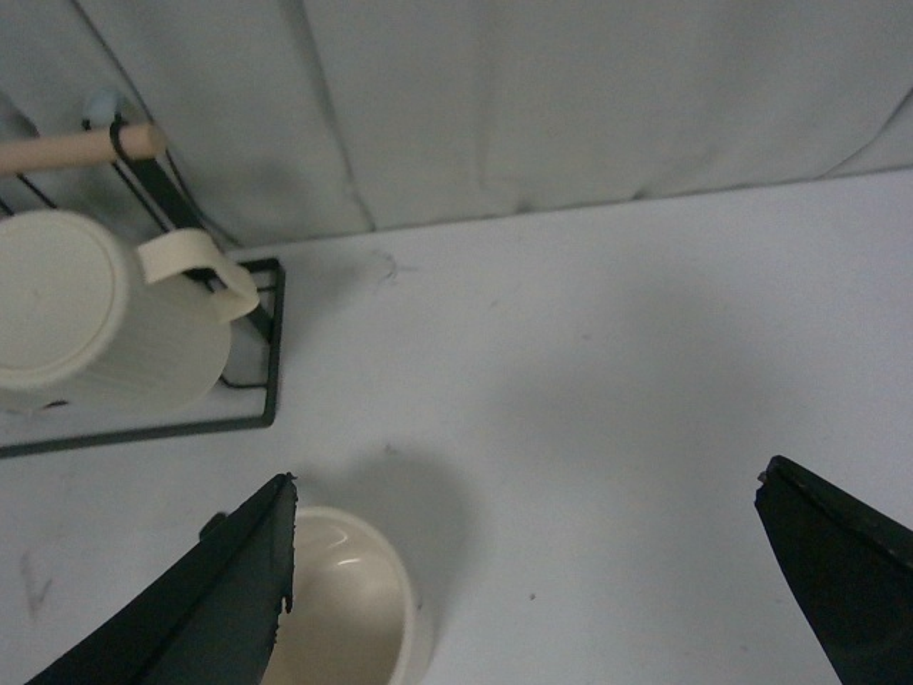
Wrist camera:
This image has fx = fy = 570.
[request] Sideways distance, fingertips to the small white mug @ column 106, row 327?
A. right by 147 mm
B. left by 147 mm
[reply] B. left by 147 mm
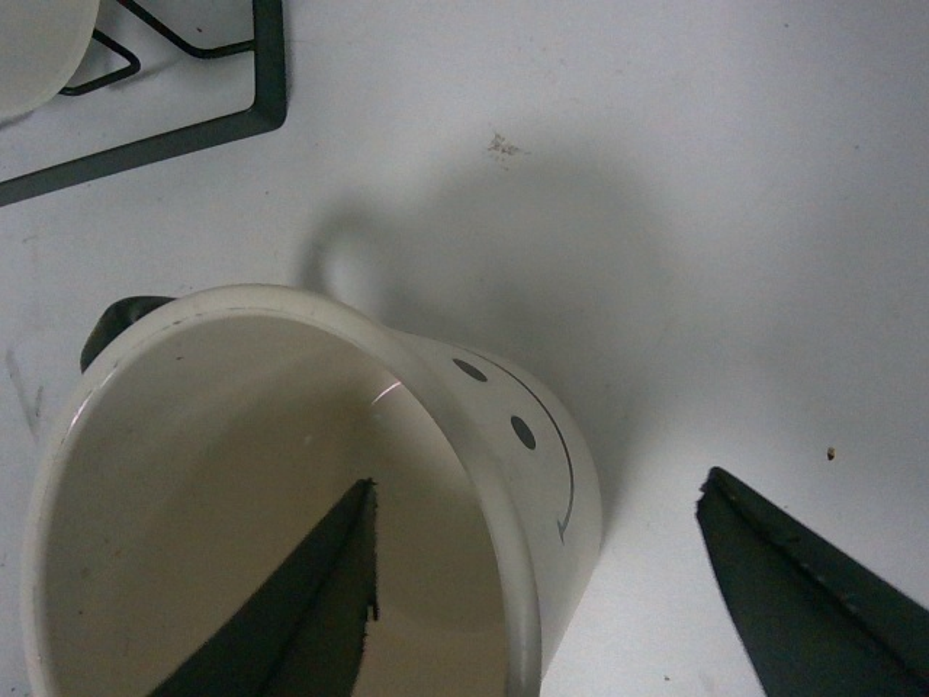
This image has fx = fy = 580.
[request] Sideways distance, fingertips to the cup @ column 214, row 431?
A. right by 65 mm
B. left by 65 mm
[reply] B. left by 65 mm
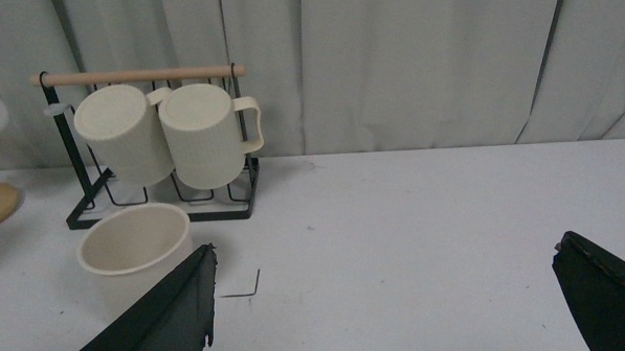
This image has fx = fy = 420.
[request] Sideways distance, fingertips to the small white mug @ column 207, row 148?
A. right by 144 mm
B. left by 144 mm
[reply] B. left by 144 mm
